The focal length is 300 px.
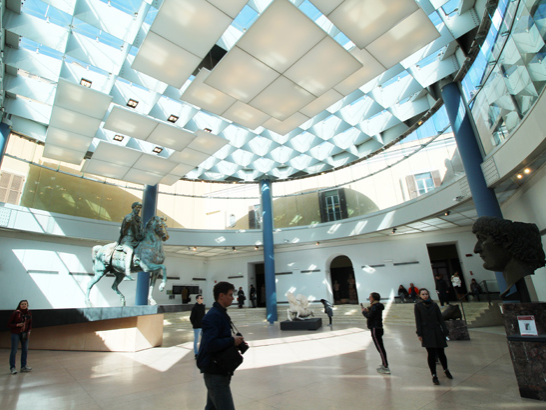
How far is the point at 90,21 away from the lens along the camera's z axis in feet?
25.5

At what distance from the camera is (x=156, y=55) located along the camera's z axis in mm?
7601

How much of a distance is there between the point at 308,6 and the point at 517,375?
962 cm

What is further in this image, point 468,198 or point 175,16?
point 468,198

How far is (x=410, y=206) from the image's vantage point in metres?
14.3

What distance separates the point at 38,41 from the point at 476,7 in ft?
41.4

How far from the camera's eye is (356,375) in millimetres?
4979

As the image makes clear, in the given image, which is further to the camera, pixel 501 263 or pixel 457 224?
pixel 457 224

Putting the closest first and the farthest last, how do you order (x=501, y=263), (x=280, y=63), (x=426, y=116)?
(x=501, y=263)
(x=280, y=63)
(x=426, y=116)

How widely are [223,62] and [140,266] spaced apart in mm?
6534

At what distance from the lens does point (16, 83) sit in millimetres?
10175

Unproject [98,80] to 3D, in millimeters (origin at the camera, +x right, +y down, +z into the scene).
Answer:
(-6075, -4315, 10197)

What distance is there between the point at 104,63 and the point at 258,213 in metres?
12.8

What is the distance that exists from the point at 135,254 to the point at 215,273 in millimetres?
14241

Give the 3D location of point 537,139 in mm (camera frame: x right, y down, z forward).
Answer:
(5717, -1414, 6681)

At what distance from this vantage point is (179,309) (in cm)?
953

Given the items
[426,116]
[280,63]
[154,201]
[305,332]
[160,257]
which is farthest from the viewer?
[154,201]

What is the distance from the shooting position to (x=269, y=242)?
1822cm

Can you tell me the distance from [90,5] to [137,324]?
342 inches

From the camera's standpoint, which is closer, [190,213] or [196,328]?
[196,328]

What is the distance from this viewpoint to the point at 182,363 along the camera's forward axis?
6.40m

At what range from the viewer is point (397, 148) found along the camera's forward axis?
16.0 m

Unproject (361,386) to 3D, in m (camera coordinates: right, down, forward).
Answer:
(1.27, 2.61, 4.35)
